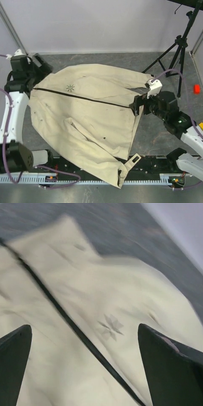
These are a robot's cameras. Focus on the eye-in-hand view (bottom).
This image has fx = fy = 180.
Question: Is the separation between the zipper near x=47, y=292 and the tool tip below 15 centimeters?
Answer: no

